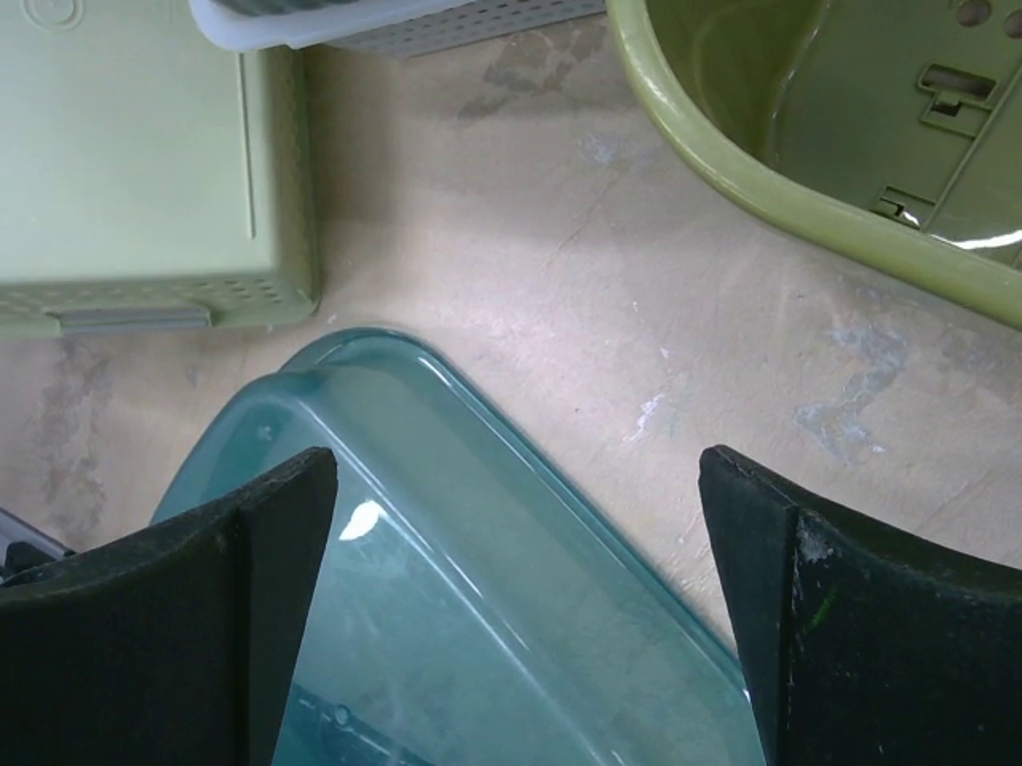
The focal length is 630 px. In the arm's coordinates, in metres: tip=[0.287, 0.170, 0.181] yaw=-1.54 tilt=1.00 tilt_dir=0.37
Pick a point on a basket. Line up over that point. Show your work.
Basket: pixel (136, 144)
Going straight down, the gripper lands at: (680, 431)
Error right in the image ≈ -0.271 m
Error up in the image ≈ 0.157 m
Image right, in the arm's axes = (cos(yaw), sin(yaw)) = (cos(-1.54), sin(-1.54)) = (0.031, -1.000)
Image up, in the arm's axes = (-sin(yaw), cos(yaw)) = (1.000, 0.031)
Move = error right × image right + error up × image up = -0.271 × (0.031, -1.000) + 0.157 × (1.000, 0.031) = (0.149, 0.276) m
New position = tip + move = (0.287, 0.170) + (0.149, 0.276) = (0.436, 0.446) m
Distance to move = √(0.149² + 0.276²) = 0.314 m
Lined up to begin with (within 0.02 m)? 0.314 ≥ 0.02, so no
